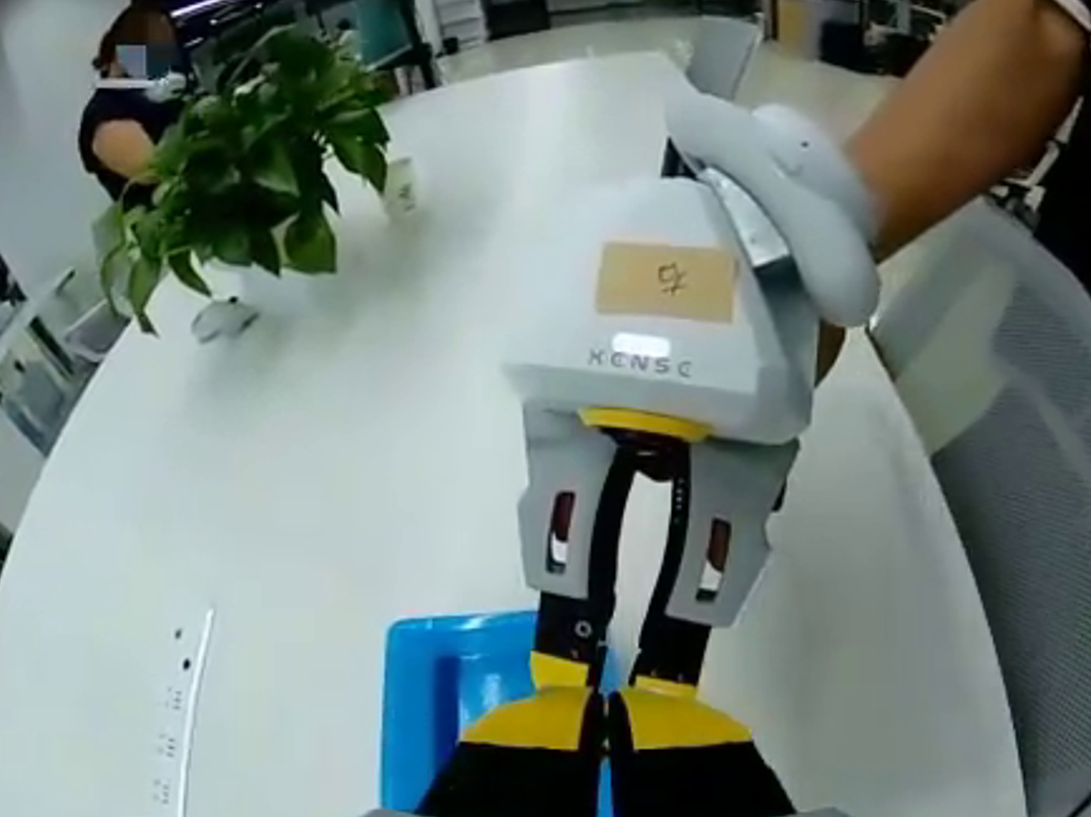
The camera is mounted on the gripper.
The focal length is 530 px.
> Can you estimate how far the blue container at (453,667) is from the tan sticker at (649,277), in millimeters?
278
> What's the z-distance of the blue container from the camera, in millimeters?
297
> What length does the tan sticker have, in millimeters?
26
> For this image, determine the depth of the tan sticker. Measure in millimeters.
97
